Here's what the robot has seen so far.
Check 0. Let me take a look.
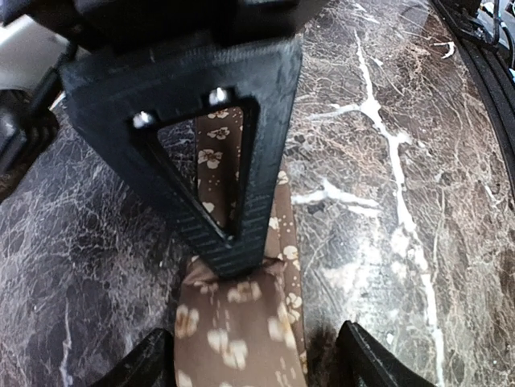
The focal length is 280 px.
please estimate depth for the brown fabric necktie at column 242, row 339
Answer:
approx. 0.070 metres
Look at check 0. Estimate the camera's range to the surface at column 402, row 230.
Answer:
approx. 0.119 metres
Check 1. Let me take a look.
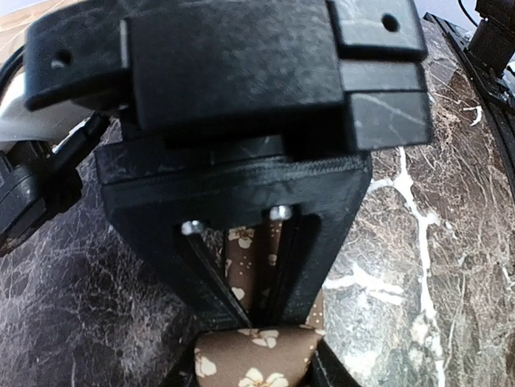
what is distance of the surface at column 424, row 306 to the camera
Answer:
approx. 0.110 metres
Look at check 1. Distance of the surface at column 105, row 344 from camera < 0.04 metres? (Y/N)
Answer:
N
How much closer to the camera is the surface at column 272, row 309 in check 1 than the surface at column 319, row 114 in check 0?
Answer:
0.064 metres
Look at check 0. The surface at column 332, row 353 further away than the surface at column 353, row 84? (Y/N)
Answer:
N
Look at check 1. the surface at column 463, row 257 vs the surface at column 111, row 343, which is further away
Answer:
the surface at column 463, row 257
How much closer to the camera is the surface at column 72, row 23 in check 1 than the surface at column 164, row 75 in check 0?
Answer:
0.034 metres
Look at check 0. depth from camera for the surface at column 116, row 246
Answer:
approx. 0.115 metres
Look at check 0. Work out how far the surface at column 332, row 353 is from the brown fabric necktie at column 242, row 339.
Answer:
approx. 0.049 metres
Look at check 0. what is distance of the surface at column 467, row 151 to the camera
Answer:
approx. 0.141 metres
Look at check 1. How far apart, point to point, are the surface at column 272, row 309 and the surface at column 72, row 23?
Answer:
approx. 0.091 metres
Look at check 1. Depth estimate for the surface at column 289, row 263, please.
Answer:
approx. 0.077 metres
